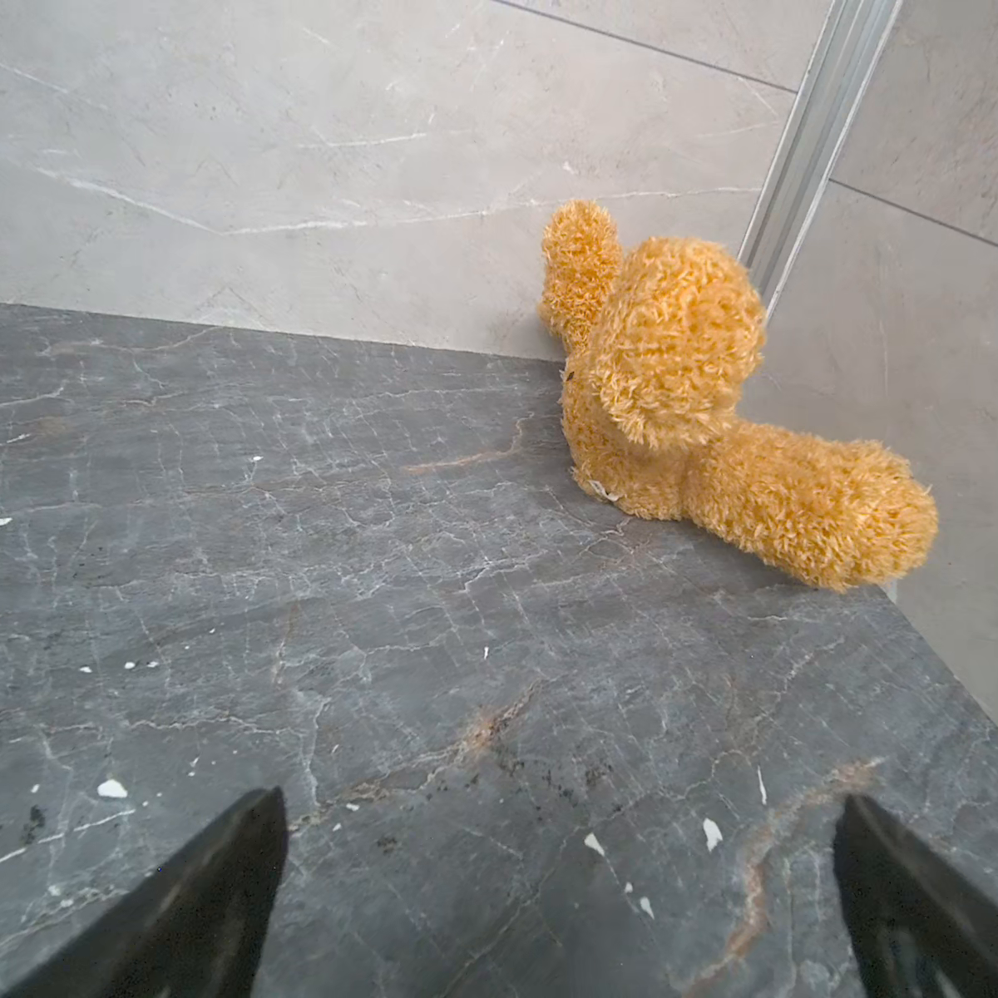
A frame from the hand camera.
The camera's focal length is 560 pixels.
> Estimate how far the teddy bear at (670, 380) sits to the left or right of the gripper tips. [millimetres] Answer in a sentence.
The left/right displacement of the teddy bear at (670, 380) relative to the tool tip is 36 mm to the right.
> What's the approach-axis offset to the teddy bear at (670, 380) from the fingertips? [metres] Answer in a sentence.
Only counting the approach direction, the teddy bear at (670, 380) is forward of the fingertip plane by 0.142 m.
